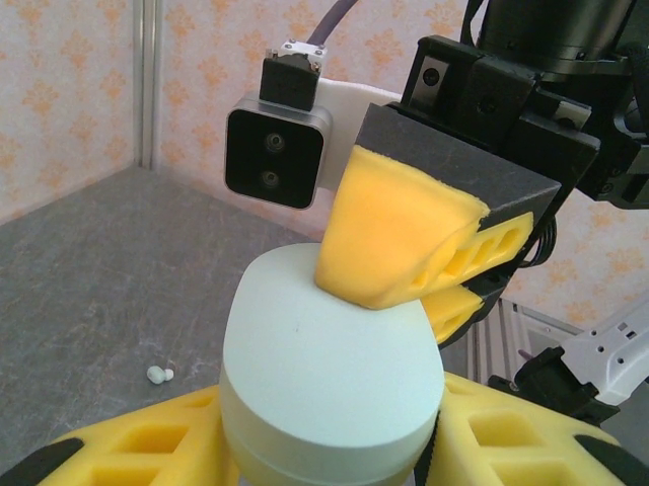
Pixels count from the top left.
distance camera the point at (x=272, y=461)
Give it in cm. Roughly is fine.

About 6 cm from the camera.

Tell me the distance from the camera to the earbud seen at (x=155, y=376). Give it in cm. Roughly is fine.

44 cm.

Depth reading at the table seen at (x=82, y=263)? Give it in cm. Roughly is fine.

Estimated at 56 cm.

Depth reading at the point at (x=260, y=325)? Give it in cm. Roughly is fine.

The depth is 7 cm.

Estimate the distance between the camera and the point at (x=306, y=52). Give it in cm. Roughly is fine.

Maybe 17 cm.

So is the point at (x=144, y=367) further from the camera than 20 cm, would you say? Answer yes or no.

yes

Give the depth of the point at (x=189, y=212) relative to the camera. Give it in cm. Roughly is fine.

The depth is 72 cm.

